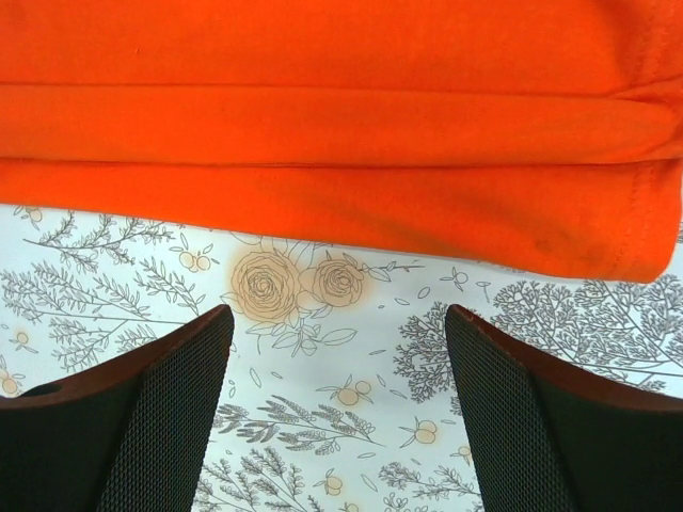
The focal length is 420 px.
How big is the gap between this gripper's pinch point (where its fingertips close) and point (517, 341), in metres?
0.063

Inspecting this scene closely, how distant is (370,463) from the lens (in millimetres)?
243

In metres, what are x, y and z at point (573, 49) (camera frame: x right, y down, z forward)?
(0.097, -0.089, 0.174)

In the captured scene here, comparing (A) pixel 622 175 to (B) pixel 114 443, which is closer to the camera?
(B) pixel 114 443

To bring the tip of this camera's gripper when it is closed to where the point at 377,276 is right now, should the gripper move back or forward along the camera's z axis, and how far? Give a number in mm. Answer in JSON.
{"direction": "forward", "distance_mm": 67}

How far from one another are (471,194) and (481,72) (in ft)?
0.176

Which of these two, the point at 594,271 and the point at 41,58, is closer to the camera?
the point at 594,271

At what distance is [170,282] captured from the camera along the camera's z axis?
0.242m

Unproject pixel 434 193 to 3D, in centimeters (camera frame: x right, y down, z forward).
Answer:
(4.3, -3.1, 19.3)

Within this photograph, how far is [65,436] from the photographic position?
6.1 centimetres

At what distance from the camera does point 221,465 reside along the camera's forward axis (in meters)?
0.266

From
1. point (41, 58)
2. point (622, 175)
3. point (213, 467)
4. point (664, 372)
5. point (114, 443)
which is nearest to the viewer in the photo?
point (114, 443)

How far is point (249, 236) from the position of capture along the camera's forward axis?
0.741ft

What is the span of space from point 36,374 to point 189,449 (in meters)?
0.241

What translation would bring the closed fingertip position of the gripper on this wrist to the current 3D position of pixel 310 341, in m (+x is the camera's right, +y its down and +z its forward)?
(-0.016, 0.026, 0.083)

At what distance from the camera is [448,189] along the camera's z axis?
191 mm

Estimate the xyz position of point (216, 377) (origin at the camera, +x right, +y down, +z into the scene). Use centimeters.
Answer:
(-3.9, 3.6, 13.0)

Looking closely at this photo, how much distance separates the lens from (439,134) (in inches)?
7.34

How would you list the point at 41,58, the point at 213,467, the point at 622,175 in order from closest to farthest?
the point at 622,175 < the point at 41,58 < the point at 213,467

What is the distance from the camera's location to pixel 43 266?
258mm

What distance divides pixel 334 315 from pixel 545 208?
0.378 feet

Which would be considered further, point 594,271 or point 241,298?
point 241,298

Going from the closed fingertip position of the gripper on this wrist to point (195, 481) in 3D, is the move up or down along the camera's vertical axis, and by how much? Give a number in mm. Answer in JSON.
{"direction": "down", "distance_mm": 41}

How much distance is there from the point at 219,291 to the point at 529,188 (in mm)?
168

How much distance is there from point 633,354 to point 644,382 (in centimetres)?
1.6

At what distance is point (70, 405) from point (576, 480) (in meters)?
0.080

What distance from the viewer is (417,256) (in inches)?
8.25
